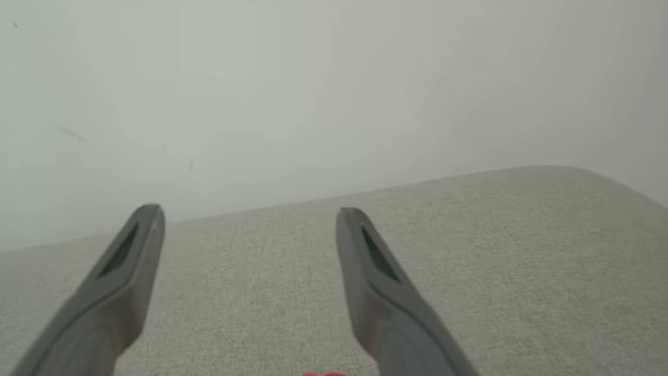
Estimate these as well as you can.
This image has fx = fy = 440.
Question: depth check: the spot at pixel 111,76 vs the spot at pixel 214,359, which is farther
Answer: The spot at pixel 111,76 is the farther one.

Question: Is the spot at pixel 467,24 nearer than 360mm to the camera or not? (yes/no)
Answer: No

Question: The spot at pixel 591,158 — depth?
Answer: Roughly 689mm from the viewpoint.

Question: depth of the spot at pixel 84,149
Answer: Its depth is about 590mm.

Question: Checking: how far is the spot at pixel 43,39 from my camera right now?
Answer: Its depth is about 530mm.

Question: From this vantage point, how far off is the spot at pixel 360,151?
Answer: Estimated at 643mm.

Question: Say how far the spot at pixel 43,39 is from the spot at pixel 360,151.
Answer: About 457mm apart.

